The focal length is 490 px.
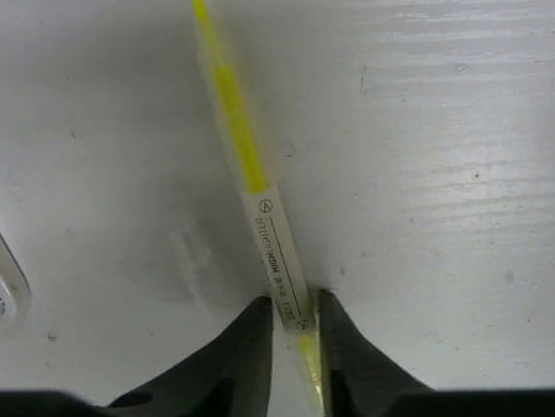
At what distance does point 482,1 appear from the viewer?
10.8 centimetres

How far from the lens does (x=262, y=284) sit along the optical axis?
0.482 ft

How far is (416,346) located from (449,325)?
0.044 feet

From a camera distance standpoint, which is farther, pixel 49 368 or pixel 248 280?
pixel 49 368

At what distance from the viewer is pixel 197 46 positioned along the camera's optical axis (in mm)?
116

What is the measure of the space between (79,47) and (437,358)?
0.14 m

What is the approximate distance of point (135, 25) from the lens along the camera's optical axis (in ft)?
0.38

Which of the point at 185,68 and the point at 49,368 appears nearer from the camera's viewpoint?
the point at 185,68

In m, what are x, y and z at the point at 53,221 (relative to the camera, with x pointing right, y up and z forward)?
(-0.062, -0.004, 0.140)

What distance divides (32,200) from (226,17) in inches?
2.85

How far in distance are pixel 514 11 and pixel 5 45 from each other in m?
0.12

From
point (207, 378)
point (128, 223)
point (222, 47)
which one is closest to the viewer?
point (207, 378)

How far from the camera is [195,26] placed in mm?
114

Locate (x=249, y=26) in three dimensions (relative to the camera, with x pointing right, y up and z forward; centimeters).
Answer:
(-0.6, 4.1, 11.3)

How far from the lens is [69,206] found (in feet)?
0.45

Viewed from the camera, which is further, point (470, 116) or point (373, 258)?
point (373, 258)

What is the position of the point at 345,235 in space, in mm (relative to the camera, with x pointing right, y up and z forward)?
(20, -8, 138)

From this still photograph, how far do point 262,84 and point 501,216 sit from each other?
0.245ft

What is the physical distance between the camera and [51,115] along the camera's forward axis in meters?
0.12

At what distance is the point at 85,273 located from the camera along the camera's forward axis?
14.8 cm

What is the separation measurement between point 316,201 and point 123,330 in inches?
3.02

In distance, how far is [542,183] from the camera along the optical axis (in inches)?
5.01

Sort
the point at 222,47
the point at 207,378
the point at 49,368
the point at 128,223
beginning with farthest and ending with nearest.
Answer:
1. the point at 49,368
2. the point at 128,223
3. the point at 222,47
4. the point at 207,378
